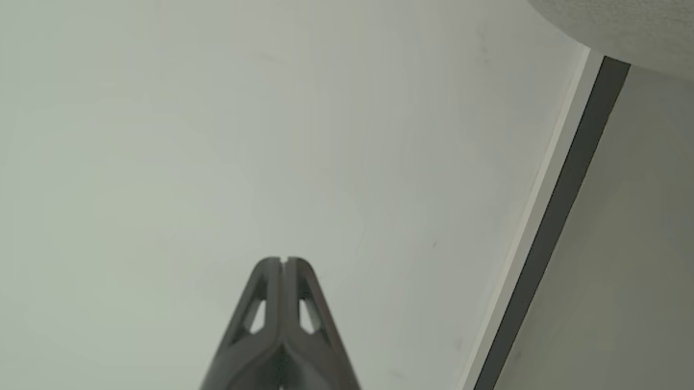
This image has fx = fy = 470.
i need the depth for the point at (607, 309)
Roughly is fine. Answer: 62 centimeters
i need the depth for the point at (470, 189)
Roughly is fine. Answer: 67 centimeters
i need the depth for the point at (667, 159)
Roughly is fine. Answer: 56 centimeters
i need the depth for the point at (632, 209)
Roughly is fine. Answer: 60 centimeters
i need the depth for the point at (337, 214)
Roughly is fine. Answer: 65 centimeters
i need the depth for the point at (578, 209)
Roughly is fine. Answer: 69 centimeters
